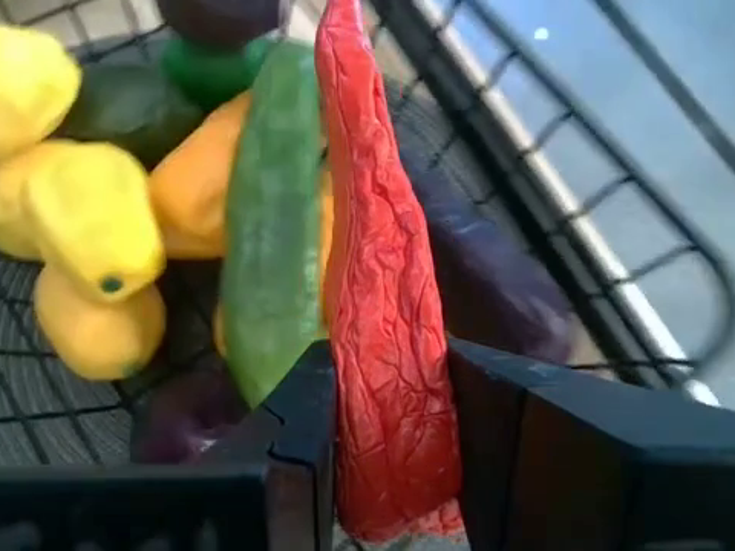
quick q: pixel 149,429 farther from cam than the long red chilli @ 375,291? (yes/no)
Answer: yes
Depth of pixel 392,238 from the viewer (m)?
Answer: 0.100 meters
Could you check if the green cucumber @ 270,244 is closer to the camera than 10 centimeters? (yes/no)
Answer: no
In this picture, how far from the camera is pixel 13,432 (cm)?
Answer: 21.4 centimeters
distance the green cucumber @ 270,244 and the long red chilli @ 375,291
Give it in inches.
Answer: 3.0 inches
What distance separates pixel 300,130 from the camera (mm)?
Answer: 177 millimeters
